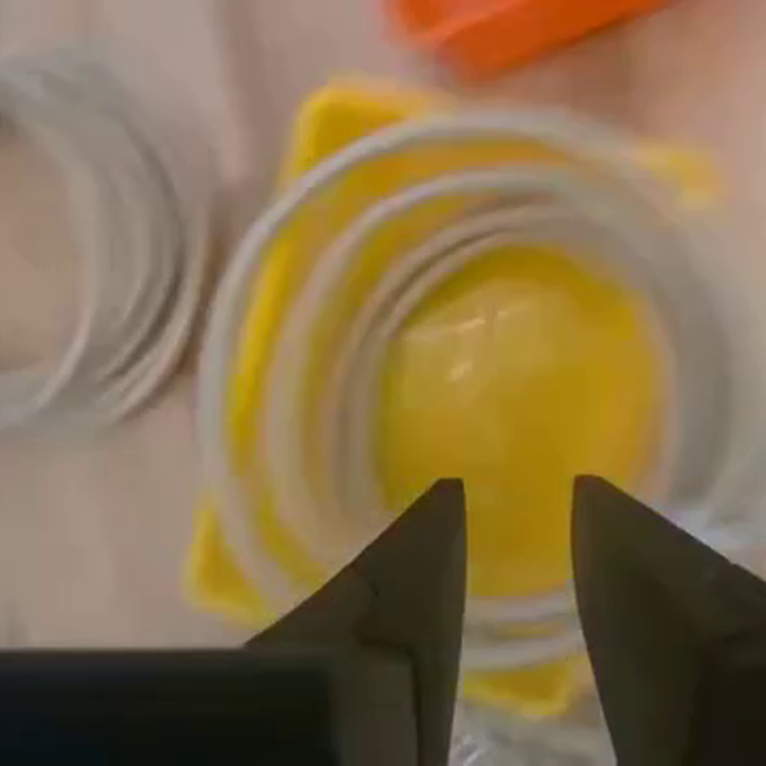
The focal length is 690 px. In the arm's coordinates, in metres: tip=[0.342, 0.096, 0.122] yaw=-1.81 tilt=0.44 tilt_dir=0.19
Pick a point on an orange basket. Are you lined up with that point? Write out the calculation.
Orange basket: at (486, 32)
Where the gripper would land: (560, 458)
Error right in the image ≈ -0.022 m
Error up in the image ≈ 0.136 m
Image right, in the arm's axes = (cos(yaw), sin(yaw)) = (cos(-1.81), sin(-1.81)) = (-0.237, -0.972)
Image up, in the arm's axes = (-sin(yaw), cos(yaw)) = (0.972, -0.237)
Move = error right · image right + error up · image up = -0.022 · (-0.237, -0.972) + 0.136 · (0.972, -0.237) = (0.137, -0.011) m
Goal = tip + move = (0.342, 0.096) + (0.137, -0.011) = (0.479, 0.085) m
Length of the move = √(0.137² + (-0.011)²) = 0.137 m
Lined up (within 0.02 m)? 0.137 ≥ 0.02, so no
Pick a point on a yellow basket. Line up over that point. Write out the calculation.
Yellow basket: at (518, 394)
Where the gripper would land: (560, 458)
Error right in the image ≈ -0.013 m
Error up in the image ≈ 0.021 m
Image right, in the arm's axes = (cos(yaw), sin(yaw)) = (cos(-1.81), sin(-1.81)) = (-0.237, -0.972)
Image up, in the arm's axes = (-sin(yaw), cos(yaw)) = (0.972, -0.237)
Move = error right · image right + error up · image up = -0.013 · (-0.237, -0.972) + 0.021 · (0.972, -0.237) = (0.023, 0.008) m
Goal = tip + move = (0.342, 0.096) + (0.023, 0.008) = (0.365, 0.104) m
Length of the move = √(0.023² + 0.008²) = 0.024 m
Lined up before moving (within 0.02 m)? 0.024 ≥ 0.02, so no
